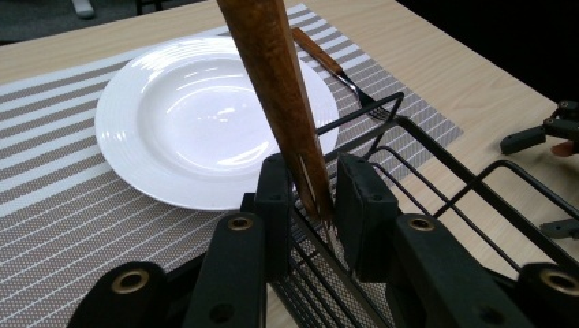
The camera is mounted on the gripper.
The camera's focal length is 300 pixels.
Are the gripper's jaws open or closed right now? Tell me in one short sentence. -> The gripper is closed around a brown wooden handle.
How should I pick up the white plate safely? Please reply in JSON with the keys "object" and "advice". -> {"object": "white plate", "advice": "Grip it firmly by the rim, keep it level, and set it down gently so it doesn't chip or break."}
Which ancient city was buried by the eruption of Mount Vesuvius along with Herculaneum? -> Pompeii
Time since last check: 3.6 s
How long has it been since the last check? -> 3.6 seconds
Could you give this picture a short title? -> White plate on a striped placemat
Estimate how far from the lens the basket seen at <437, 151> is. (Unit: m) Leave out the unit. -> 0.142
